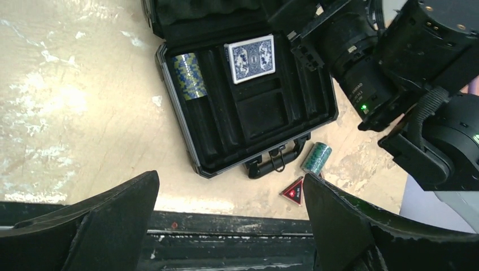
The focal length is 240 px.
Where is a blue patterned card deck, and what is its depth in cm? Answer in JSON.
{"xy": [251, 57], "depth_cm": 42.6}
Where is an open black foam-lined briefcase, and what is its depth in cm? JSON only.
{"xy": [265, 107], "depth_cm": 47.2}
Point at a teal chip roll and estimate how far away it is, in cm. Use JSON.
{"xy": [188, 76], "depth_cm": 36.5}
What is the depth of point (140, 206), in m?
0.121
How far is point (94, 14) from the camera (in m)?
0.341
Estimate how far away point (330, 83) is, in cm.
49.7
